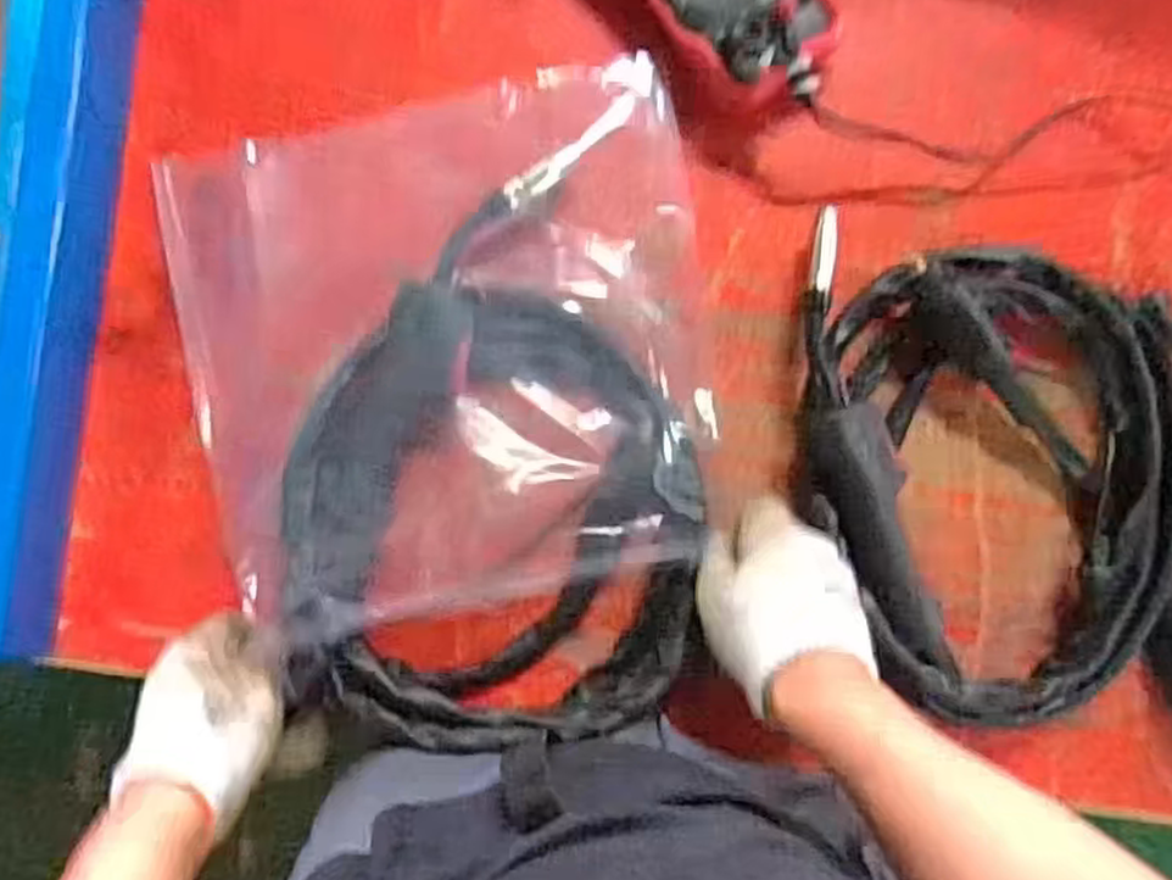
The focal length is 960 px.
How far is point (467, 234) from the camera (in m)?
0.57
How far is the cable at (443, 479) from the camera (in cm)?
57.9
